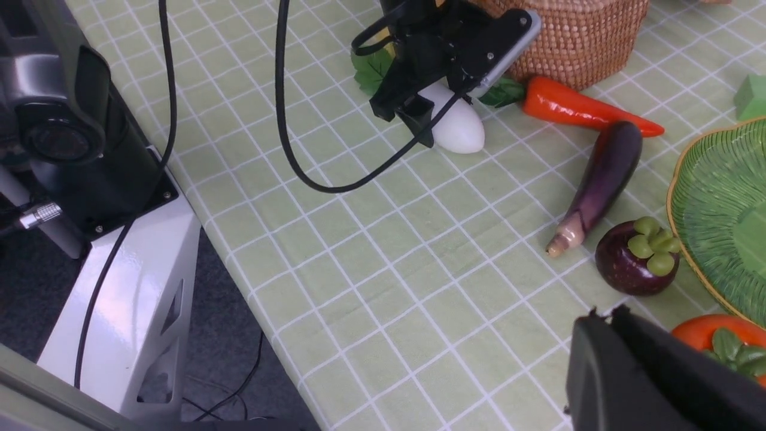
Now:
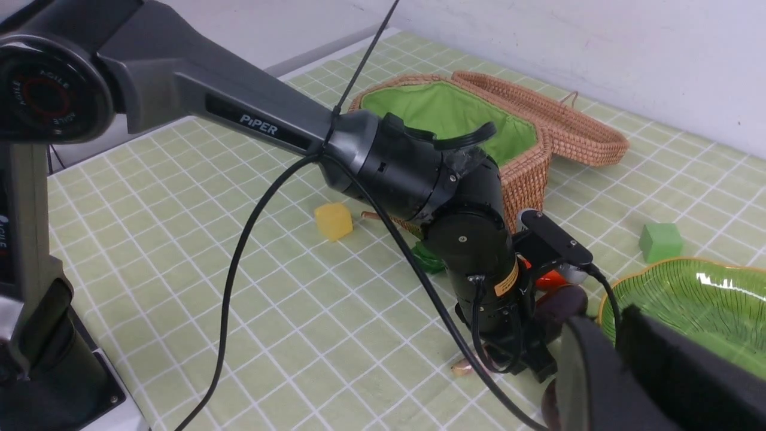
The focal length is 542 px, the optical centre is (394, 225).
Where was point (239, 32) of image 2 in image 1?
out of view
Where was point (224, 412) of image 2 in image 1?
[274, 219]
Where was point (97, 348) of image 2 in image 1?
[150, 145]
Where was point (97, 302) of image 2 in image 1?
[149, 100]
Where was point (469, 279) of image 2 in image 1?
moved
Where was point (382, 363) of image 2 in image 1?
[433, 192]
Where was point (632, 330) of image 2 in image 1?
on the gripper
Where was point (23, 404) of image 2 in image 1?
[80, 187]
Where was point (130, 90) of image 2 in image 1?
moved
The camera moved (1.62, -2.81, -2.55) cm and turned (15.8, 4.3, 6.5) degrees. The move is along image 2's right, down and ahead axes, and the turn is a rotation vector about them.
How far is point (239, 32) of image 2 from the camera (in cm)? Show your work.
Match in image 1: out of view, so can't triangulate
Estimated depth ≈ 104.0 cm
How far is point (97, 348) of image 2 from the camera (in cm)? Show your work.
Match in image 1: (150, 145)
Lens distortion: small
Corrected for the turn = (150, 145) rotated by (-15.8, -4.3, -6.5) degrees = (99, 327)
Disparity in y = 327 − 348 = -21 px
Pixels from centre = 327 − 225 = 102 px
Depth = (focal length × move down − pixels from centre × move ahead) / disparity = (542 × (-2.81) − 102 × (-2.55)) / (-21) = (-1523.02 − (-260.1)) / (-21) = -1262.92 / (-21) = 60.1 cm
